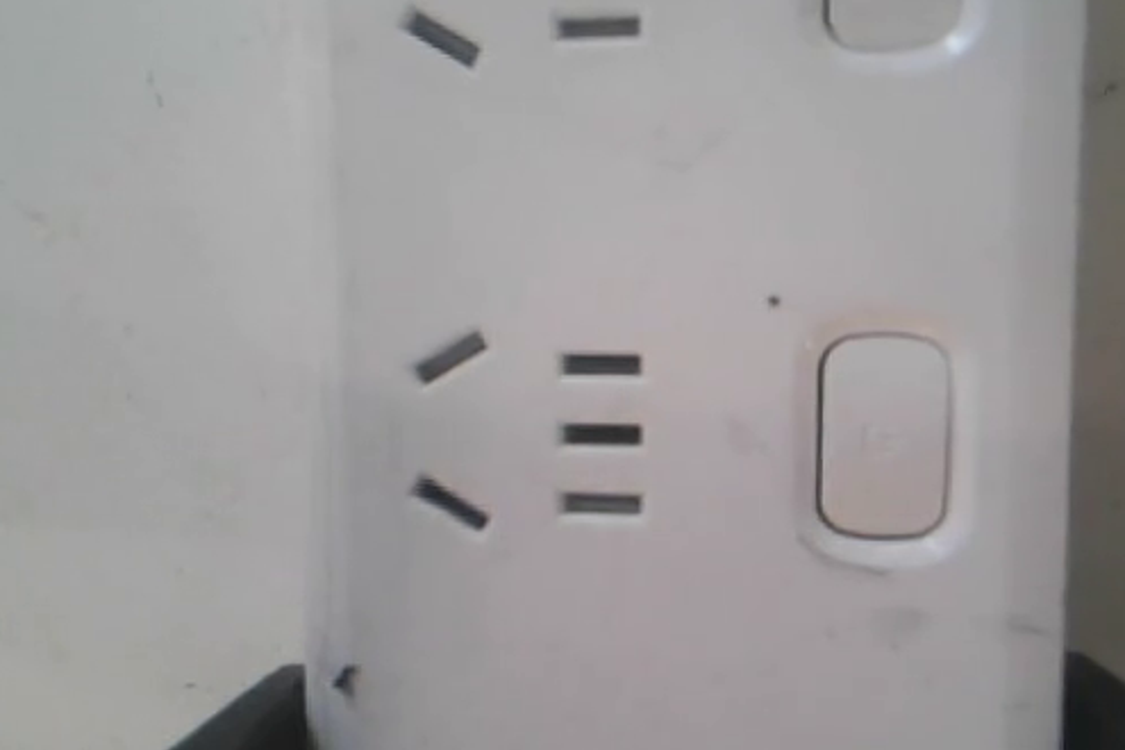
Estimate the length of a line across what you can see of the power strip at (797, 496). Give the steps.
Real span ~ 6.3 cm
Edges: (340, 485), (1065, 504)
Span in pixels = sqrt((1065 - 340)**2 + (504 - 485)**2) = 725 px
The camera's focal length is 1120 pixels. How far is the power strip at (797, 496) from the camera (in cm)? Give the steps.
Distance = focal length * real span / span in pixels = 1120 * 6.3 / 725 = 9.7 cm
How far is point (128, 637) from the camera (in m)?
0.149
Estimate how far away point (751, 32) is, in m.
0.092
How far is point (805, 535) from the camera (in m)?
0.095
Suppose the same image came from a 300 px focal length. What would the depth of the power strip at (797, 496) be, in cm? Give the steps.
Distance = focal length * real span / span in pixels = 300 * 6.3 / 725 = 2.6 cm
